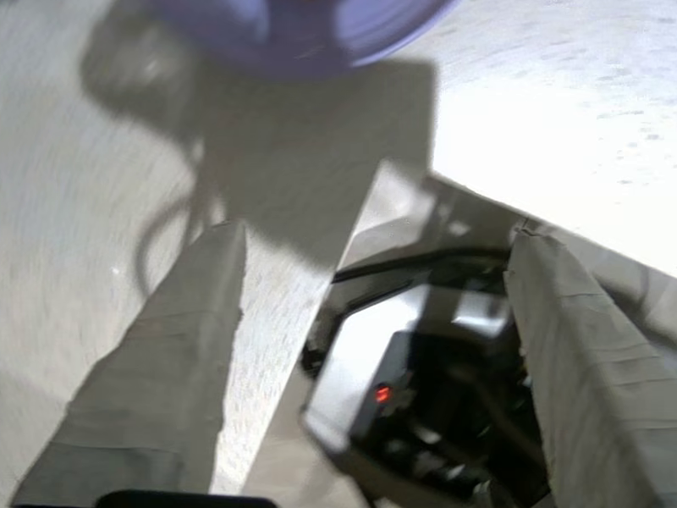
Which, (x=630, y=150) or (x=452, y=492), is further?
(x=452, y=492)

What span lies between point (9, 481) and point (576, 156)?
42.9 cm

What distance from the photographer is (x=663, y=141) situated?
0.287m

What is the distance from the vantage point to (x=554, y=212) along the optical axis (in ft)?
0.989

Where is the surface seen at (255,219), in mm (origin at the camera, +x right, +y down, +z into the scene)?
(-47, -19, 306)

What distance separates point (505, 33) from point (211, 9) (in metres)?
0.148

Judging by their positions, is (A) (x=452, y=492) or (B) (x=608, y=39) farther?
(A) (x=452, y=492)

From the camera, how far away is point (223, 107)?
0.951 feet

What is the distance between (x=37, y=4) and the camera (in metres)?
0.280

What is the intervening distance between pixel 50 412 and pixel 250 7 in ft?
0.939

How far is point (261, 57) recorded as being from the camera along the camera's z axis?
276 mm

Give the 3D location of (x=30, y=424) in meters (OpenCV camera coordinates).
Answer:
(-0.210, 0.116, 0.360)

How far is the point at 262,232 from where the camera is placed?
12.14 inches

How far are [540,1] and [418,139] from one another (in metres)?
0.088

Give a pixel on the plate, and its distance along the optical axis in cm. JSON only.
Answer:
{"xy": [299, 8], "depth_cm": 27.2}

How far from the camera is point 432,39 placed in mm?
282

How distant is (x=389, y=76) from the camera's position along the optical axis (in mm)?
285
